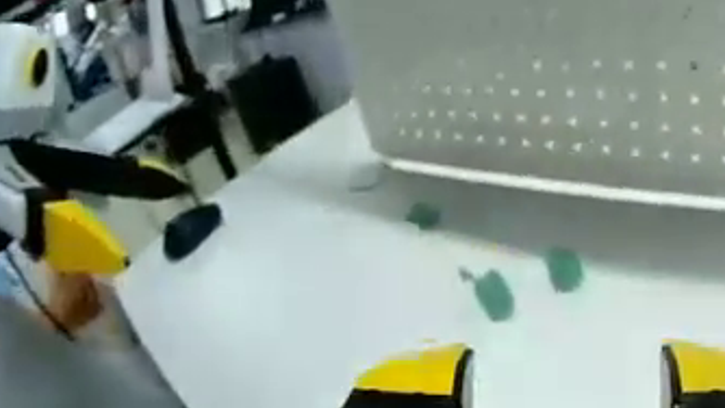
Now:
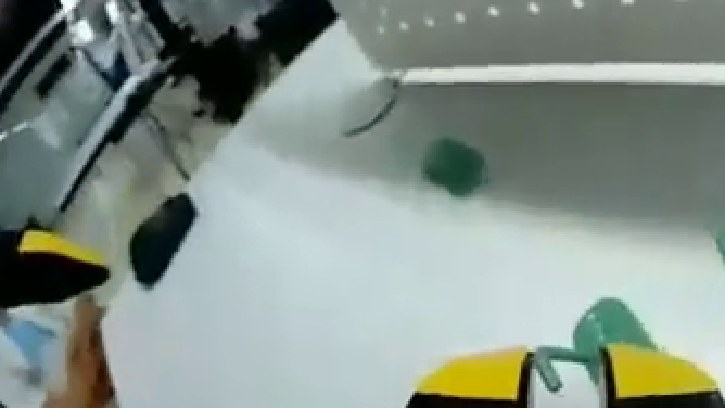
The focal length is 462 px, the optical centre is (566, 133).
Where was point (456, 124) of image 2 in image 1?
[427, 194]
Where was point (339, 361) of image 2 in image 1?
[348, 299]
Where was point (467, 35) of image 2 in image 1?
[439, 147]
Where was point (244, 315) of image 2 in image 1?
[275, 280]
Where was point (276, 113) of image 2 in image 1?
[298, 169]
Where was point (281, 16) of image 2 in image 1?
[251, 79]
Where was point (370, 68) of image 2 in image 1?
[371, 152]
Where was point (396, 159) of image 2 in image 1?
[382, 208]
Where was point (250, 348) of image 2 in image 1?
[281, 296]
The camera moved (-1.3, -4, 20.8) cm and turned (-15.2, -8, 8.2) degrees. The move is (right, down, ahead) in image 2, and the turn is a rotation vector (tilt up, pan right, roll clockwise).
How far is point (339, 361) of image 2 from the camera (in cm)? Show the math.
Match in image 1: (348, 299)
Lens distortion: too large to triangulate
Depth by eye: about 17.0 cm
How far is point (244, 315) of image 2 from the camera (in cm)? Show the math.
Match in image 1: (275, 280)
Lens distortion: too large to triangulate
Depth by eye: about 20.9 cm
